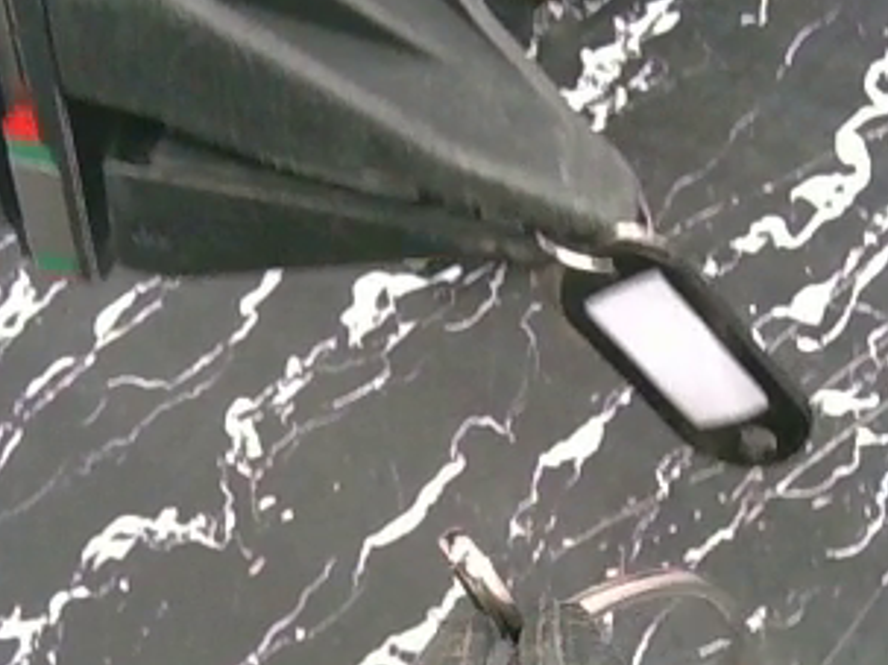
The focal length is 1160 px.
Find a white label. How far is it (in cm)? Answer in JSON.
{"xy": [655, 329], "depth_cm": 16.8}
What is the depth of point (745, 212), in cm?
49.3
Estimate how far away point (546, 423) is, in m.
0.458
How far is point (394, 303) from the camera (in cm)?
50.6
